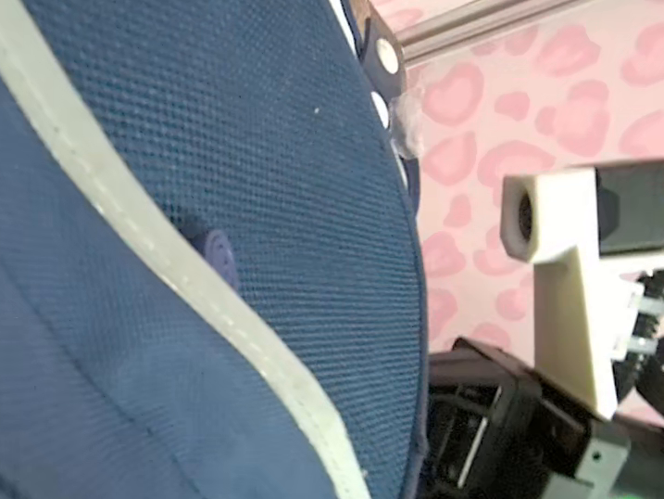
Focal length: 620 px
How much more distant from the viewpoint is point 294,340 than point 183,272 in meters? Roughly is fine. 0.04 m.
What distance is point 484,366 from the camera at in meters? Roughly is fine. 0.28 m.
So how far is point 294,340 from point 130,168 in meters? Roughly is fine. 0.06 m.
